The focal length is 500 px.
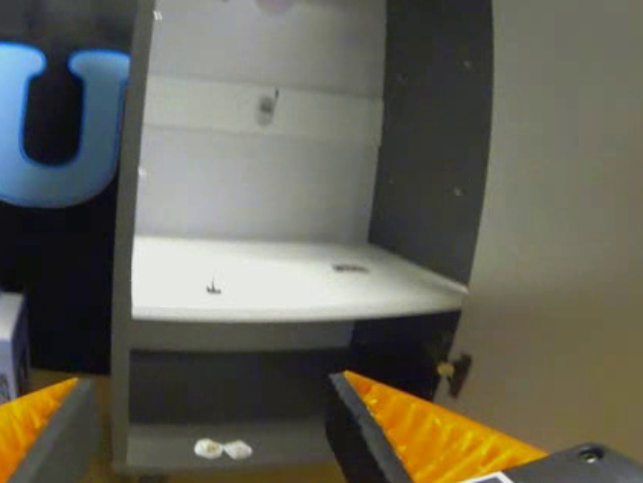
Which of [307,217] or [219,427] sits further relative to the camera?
[307,217]

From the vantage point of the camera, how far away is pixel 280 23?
1.989 ft

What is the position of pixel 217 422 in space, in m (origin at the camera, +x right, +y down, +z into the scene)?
(-0.105, 0.240, 0.521)

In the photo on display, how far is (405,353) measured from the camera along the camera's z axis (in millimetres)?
602

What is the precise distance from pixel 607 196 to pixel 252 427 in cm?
44.0

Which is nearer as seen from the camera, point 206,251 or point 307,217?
point 206,251

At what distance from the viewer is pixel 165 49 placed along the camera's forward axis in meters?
0.558

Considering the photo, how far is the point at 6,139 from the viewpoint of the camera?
0.629 meters

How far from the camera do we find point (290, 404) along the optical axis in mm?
581

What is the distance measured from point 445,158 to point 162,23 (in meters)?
0.408

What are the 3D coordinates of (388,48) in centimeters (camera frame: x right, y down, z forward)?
(11.1, -31.5, 66.6)

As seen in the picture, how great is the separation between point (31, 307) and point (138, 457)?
43.4cm

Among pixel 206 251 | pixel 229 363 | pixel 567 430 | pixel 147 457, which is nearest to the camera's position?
pixel 567 430

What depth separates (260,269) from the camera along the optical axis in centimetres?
52.4

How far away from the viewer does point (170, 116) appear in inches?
22.96

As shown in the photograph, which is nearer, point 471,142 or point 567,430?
point 567,430

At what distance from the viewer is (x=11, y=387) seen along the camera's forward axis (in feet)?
1.376

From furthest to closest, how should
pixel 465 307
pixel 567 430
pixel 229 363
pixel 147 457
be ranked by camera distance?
pixel 229 363 → pixel 465 307 → pixel 147 457 → pixel 567 430

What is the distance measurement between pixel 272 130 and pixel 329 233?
0.188 m

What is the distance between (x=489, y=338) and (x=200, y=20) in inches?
21.88

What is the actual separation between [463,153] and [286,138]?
0.248 m

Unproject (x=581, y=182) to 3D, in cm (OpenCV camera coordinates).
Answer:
(22.3, -4.3, 37.1)

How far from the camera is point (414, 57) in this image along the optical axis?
0.609 metres
